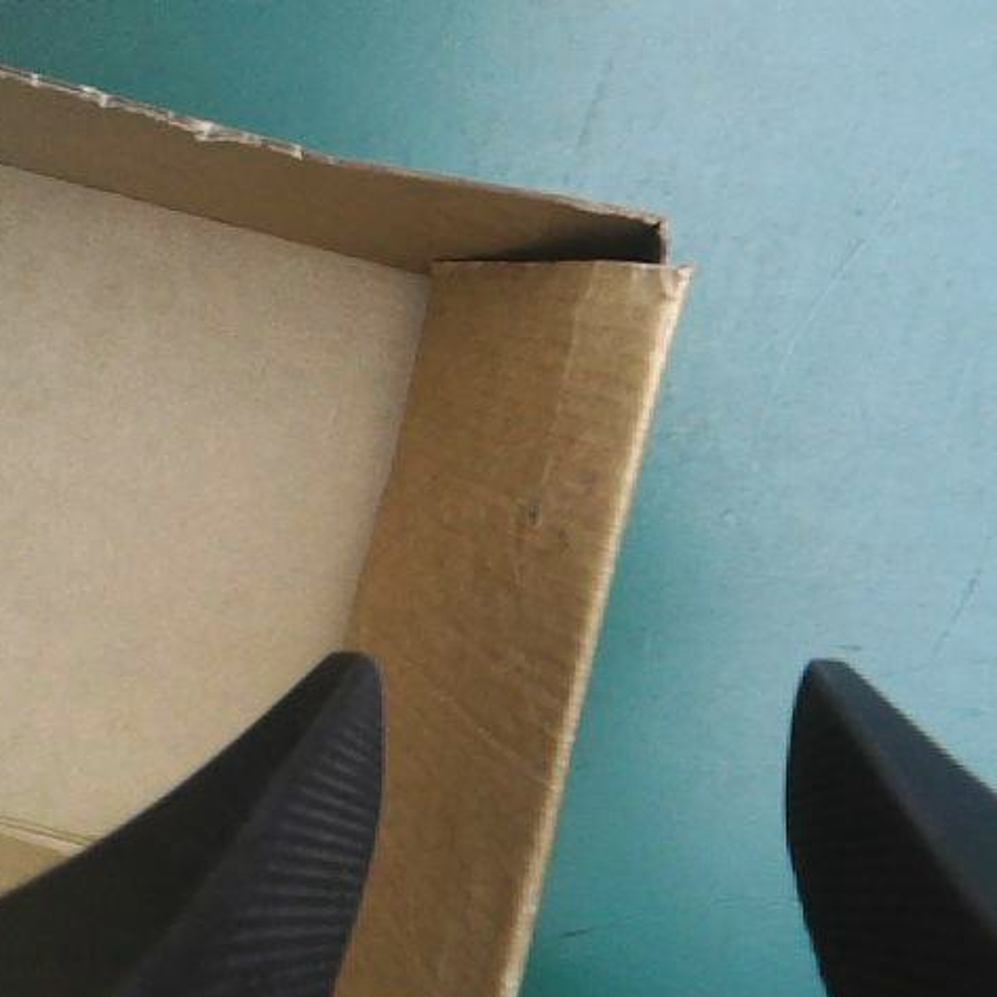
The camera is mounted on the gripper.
What lateral offset do the fingertips have to make up to be aligned with the box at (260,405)? Tell me briefly. Close to 87mm to the left.
How far the fingers are from the smooth teal-green cover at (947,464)? Tell me briefly. 195mm away.
Find the distance between the box and the camera. Answer in a sentence. It's 283mm away.
